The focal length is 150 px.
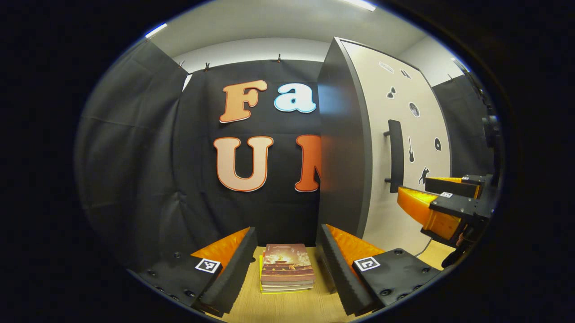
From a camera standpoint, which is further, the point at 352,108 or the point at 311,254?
the point at 311,254

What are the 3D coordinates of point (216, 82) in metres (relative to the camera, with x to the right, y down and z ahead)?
(-0.461, -0.611, 0.719)

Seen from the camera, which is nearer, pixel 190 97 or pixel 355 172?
pixel 355 172

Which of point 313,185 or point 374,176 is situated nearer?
point 374,176

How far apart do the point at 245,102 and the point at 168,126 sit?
49.0 centimetres

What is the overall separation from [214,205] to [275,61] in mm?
1101

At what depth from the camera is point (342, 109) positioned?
1.053ft

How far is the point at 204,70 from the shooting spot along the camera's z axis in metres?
0.727

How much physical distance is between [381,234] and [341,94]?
389 millimetres

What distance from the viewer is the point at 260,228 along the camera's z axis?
678 millimetres

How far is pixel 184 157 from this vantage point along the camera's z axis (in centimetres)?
65.9

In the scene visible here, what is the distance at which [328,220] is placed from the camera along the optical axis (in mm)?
407

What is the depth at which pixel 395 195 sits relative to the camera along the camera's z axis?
0.223 metres

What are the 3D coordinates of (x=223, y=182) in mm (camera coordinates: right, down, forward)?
(-327, 107, 692)

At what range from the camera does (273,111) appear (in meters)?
0.697

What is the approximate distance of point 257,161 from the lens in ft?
2.213

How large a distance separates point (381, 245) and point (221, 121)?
886 mm
